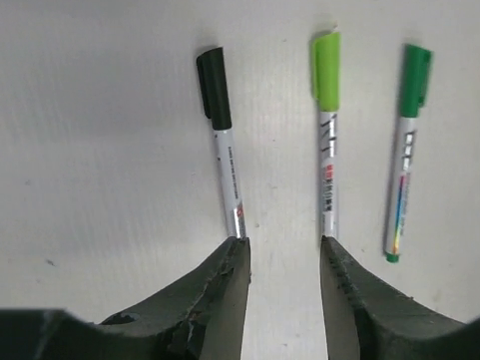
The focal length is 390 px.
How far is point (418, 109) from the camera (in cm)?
23.7
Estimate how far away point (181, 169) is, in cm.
22.2
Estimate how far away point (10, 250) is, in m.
0.215
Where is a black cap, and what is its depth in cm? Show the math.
Location: (211, 69)
Edge pixels: (208, 50), (218, 129)
Size in pixels = √((218 − 208)² + (129 − 50)²) = 80 px
Actual size ≈ 4.0 cm
Distance from the camera = focal length × actual size ÷ size in pixels = 390 × 4.0 ÷ 80 = 19.5 cm
